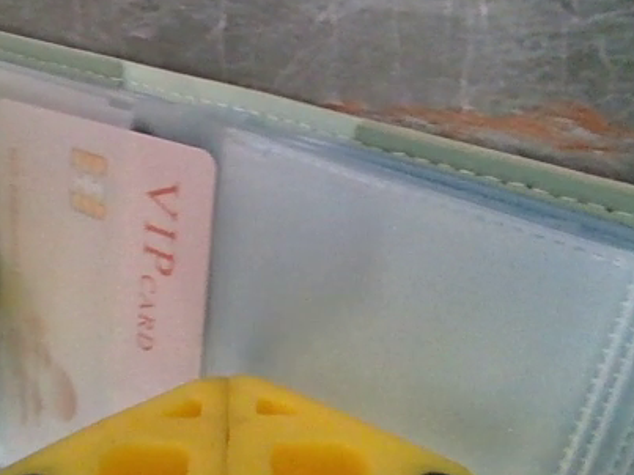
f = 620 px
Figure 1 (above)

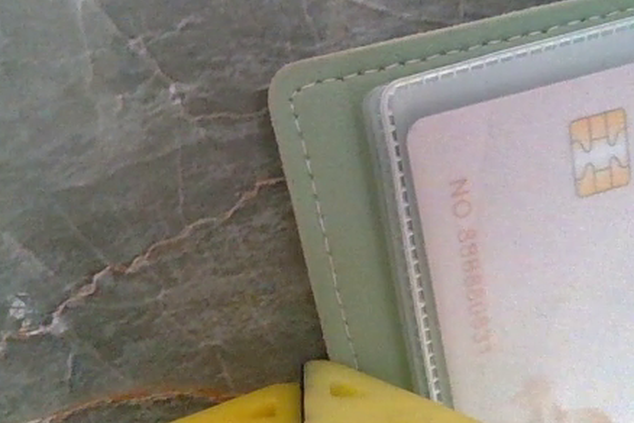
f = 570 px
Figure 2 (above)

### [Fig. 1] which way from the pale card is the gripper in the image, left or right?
Right

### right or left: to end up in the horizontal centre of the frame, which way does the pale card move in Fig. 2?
Left

